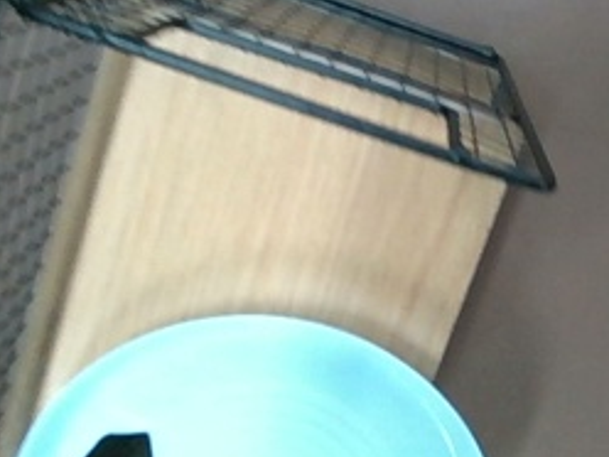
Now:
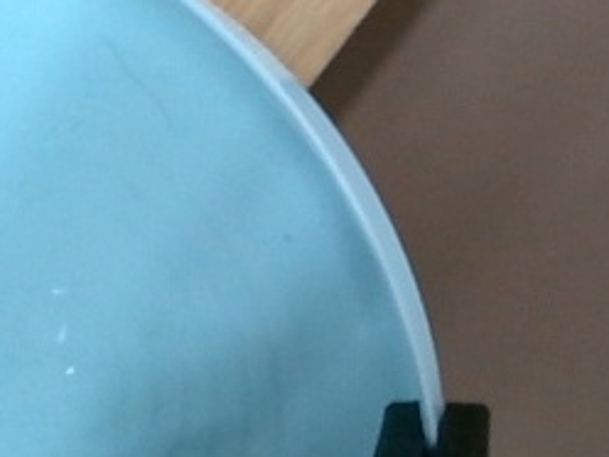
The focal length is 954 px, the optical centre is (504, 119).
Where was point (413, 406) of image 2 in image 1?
on the gripper
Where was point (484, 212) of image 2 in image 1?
out of view
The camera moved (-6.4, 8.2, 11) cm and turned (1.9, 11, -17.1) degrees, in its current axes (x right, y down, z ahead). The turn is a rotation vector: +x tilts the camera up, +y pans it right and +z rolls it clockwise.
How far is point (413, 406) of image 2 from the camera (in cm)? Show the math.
Same point in image 1: it moves with the camera, so can't triangulate
Estimated depth ≈ 15.5 cm
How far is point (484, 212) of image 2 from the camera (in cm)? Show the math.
Same point in image 1: out of view, so can't triangulate
Estimated depth ≈ 43.2 cm
